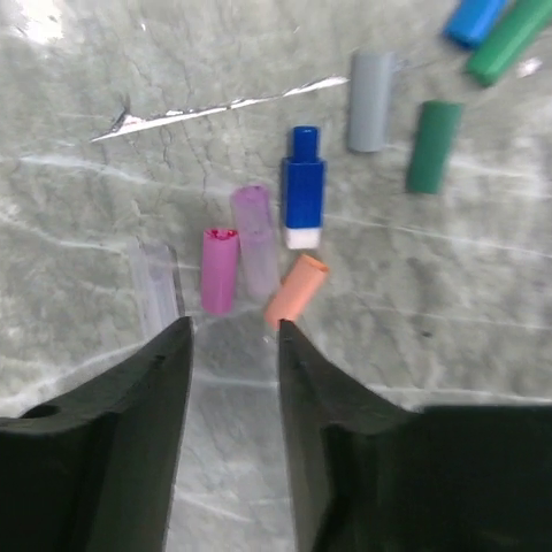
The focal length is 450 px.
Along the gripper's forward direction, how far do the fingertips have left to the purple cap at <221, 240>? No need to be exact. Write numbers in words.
three centimetres
